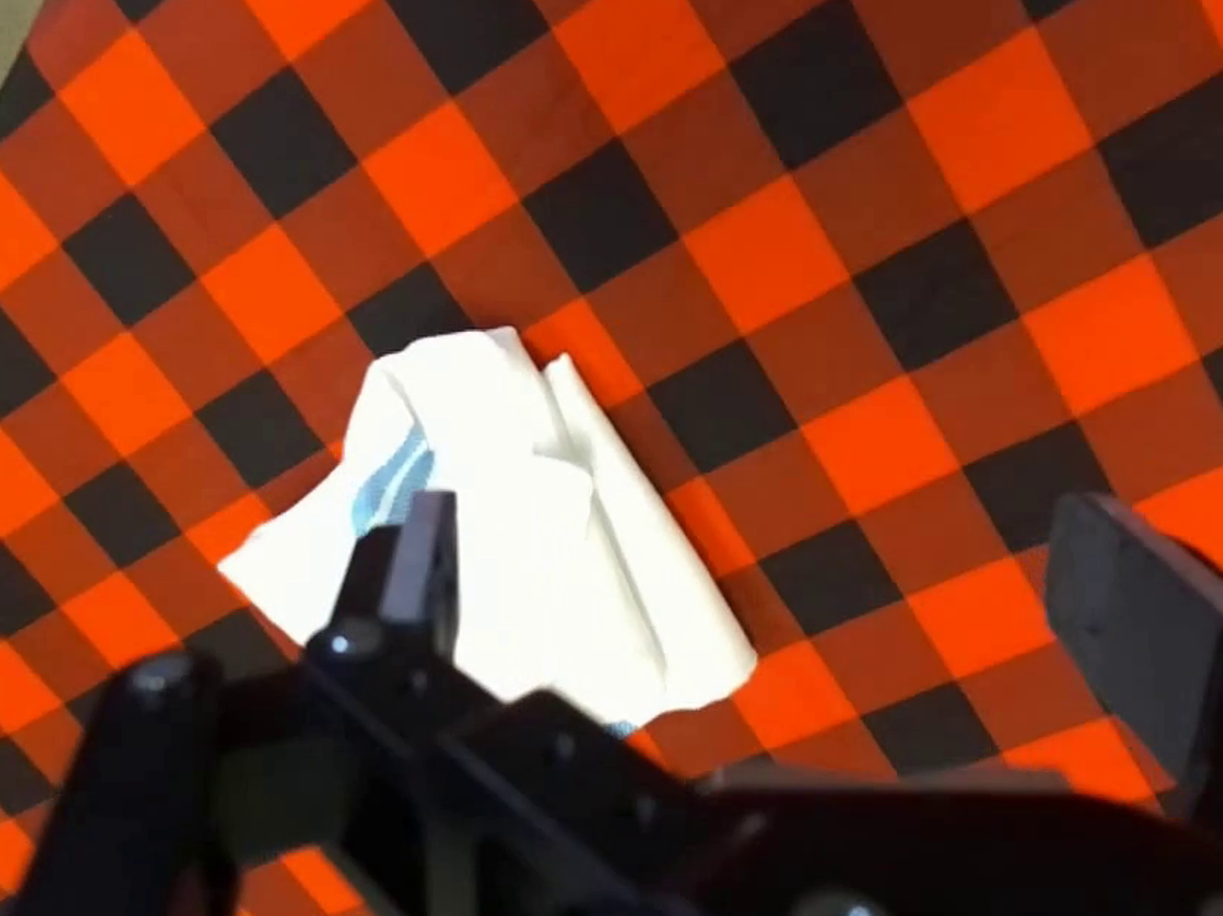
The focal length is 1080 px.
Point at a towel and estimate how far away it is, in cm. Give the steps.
Pixel: (599, 624)
Opposite edges: (345, 433), (703, 704)
Apparent size = √((703 − 345)² + (704 − 433)²) = 449 px
Actual size ≈ 17.5 cm
Distance from the camera = focal length × actual size ÷ apparent size = 1080 × 17.5 ÷ 449 = 42.1 cm
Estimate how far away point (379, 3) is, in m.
0.36
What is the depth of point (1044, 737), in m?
0.42
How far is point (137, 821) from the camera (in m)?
0.09
